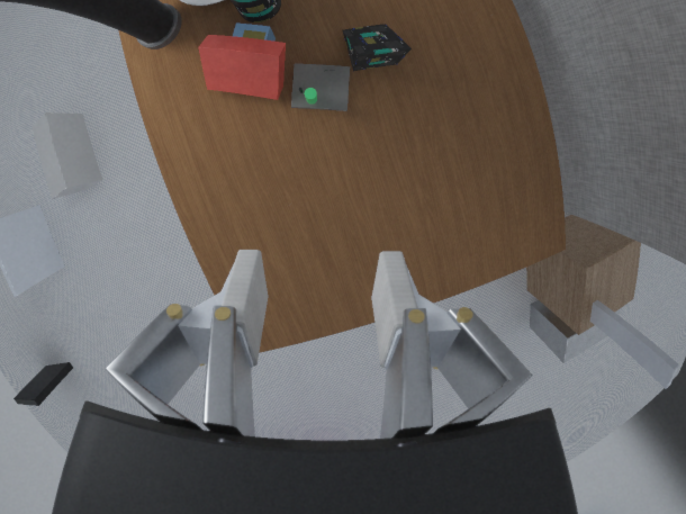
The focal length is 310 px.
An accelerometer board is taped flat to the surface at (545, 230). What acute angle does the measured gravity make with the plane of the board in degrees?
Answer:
90 degrees
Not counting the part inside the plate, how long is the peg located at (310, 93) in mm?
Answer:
51mm
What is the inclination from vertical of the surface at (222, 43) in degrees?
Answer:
54 degrees
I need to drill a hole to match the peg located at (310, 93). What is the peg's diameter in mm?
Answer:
17mm
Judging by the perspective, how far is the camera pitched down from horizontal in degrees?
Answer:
69 degrees
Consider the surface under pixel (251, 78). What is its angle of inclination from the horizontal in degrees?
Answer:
53 degrees
